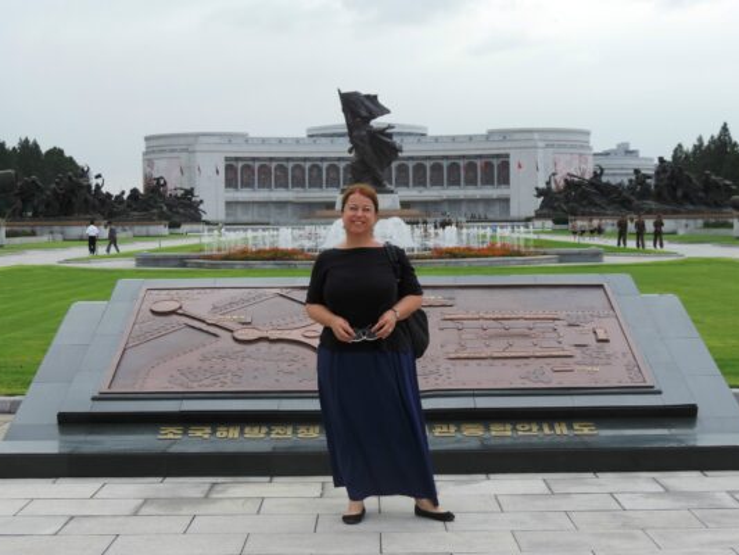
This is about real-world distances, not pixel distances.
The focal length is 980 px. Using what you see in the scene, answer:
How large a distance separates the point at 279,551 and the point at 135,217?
219ft

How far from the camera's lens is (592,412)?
23.3ft

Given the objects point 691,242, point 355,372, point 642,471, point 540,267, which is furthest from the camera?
point 691,242

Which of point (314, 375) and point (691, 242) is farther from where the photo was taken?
point (691, 242)

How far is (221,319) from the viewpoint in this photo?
26.3 feet

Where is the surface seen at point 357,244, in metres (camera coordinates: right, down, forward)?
(-0.07, -0.18, 5.58)

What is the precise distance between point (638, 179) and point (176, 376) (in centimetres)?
6265

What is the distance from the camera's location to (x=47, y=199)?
61.6 m

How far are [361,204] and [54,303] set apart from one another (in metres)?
13.2

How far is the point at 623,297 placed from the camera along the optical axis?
27.3 ft

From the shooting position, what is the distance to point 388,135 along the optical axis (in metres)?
48.1

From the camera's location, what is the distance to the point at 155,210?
2937 inches

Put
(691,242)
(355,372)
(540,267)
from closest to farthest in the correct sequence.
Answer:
(355,372) < (540,267) < (691,242)

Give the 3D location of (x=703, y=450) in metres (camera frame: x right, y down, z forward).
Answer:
(2.27, 1.17, 6.68)

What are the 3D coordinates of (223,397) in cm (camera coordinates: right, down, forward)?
(-107, 88, 723)

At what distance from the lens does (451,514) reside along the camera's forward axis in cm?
567

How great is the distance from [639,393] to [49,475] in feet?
13.9

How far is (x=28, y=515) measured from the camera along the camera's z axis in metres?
5.87

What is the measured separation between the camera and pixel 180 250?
39360 mm

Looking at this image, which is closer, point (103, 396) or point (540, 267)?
point (103, 396)

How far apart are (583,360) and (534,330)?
501 millimetres

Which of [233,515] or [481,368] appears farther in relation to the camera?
[481,368]

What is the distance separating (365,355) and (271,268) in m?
21.1
